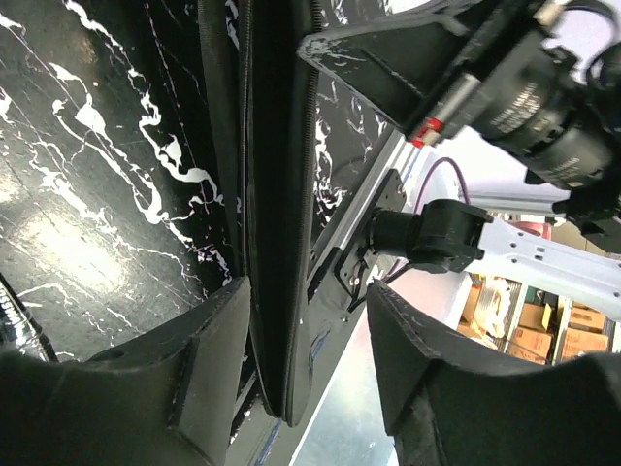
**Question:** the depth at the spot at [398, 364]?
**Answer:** 9.2cm.

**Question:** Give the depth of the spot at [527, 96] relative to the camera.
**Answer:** 20.7cm.

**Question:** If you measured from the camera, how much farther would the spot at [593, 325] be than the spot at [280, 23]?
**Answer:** 331.9cm.

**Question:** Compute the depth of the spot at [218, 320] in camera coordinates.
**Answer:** 9.9cm.

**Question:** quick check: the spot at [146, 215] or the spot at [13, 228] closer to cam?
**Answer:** The spot at [13, 228].

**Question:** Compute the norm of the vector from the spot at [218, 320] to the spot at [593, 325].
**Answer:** 446.0cm.

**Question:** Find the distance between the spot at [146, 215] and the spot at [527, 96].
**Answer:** 26.3cm.

